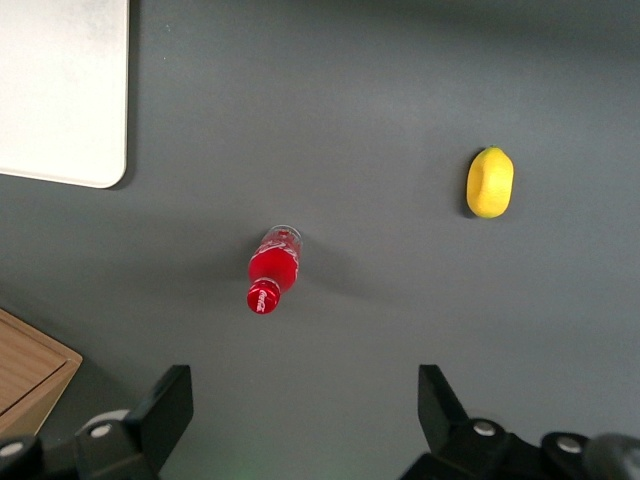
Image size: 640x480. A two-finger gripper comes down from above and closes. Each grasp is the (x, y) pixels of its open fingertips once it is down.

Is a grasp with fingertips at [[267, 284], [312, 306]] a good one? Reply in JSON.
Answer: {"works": false, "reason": "finger_hits_object"}

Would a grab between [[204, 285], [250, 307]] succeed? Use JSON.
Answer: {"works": false, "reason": "finger_hits_object"}

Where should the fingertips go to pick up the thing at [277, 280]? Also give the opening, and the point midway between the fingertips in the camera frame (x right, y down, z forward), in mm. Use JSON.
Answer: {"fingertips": [[244, 272], [294, 290]], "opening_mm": 50, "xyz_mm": [-53, 39, 365]}

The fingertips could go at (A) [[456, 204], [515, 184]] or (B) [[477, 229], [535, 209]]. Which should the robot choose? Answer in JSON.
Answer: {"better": "A", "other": "misses"}

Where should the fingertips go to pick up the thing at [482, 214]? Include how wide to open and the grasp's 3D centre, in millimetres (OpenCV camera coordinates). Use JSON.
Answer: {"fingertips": [[452, 177], [519, 188]], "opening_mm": 87, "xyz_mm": [201, -72, 480]}

